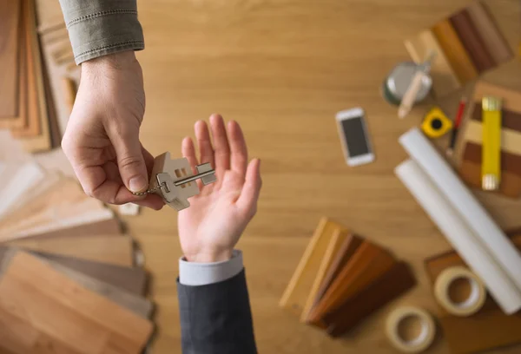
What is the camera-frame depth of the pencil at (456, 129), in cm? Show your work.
Edge pixels: (464, 97), (448, 154)
Real size parallel to the image plane ≈ 13.8 cm
Apparent size = sqrt((464 - 448)^2 + (154 - 97)^2) = 59 px
Focal length ≈ 390 px
Distance from the camera = focal length * real size / apparent size = 390 * 13.8 / 59 = 91.2 cm
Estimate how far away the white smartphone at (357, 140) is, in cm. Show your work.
Edge pixels: (348, 109), (362, 164)
Real size parallel to the image plane ≈ 13.1 cm
Apparent size = sqrt((362 - 348)^2 + (164 - 109)^2) = 57 px
Distance from the camera = focal length * real size / apparent size = 390 * 13.1 / 57 = 89.6 cm
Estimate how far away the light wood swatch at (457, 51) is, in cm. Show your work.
Edge pixels: (439, 21), (470, 80)
Real size parallel to the image plane ≈ 15.5 cm
Apparent size = sqrt((470 - 439)^2 + (80 - 21)^2) = 67 px
Distance from the camera = focal length * real size / apparent size = 390 * 15.5 / 67 = 90.2 cm
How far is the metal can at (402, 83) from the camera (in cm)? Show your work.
Edge pixels: (383, 83), (432, 83)
Real size parallel to the image plane ≈ 10.9 cm
Apparent size = 432 - 383 = 49 px
Distance from the camera = focal length * real size / apparent size = 390 * 10.9 / 49 = 86.8 cm
